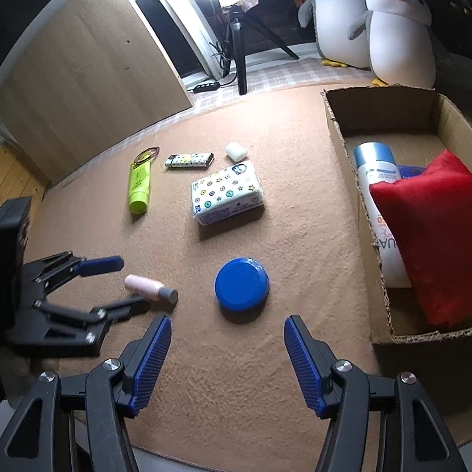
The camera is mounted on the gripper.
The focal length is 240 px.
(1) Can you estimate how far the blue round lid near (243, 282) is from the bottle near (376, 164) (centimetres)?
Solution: About 16.8 cm, straight-line.
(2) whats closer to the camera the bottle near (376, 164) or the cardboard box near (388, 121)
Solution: The bottle is closest.
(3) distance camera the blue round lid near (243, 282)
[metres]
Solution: Somewhere near 0.207 m.
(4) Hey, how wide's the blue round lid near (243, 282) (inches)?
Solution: Approximately 1.9 in.
